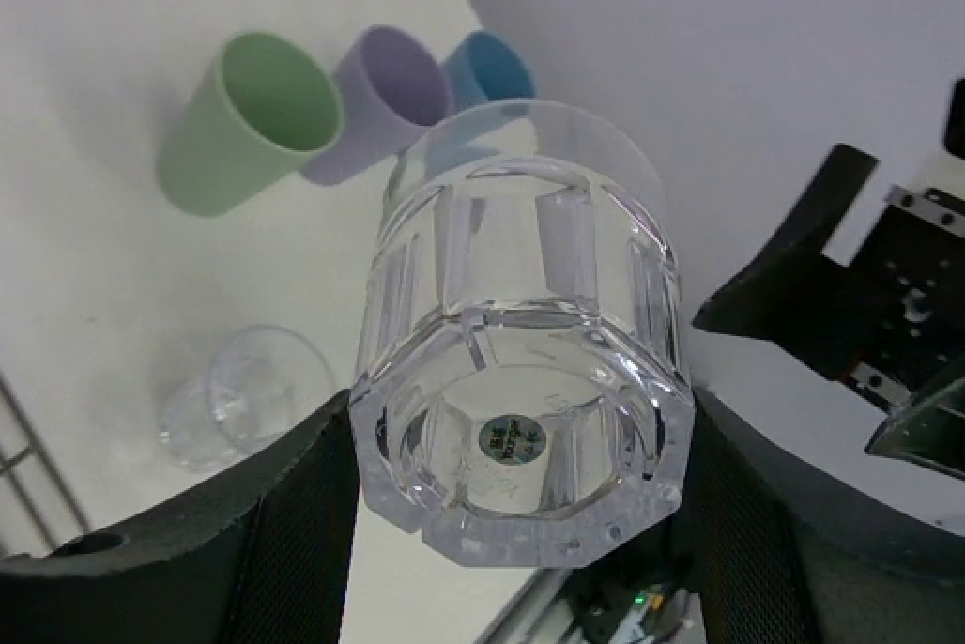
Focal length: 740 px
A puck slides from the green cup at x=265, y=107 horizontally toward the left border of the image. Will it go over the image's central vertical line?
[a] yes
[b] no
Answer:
b
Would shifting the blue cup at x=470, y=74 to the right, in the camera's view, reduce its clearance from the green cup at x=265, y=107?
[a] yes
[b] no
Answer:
b
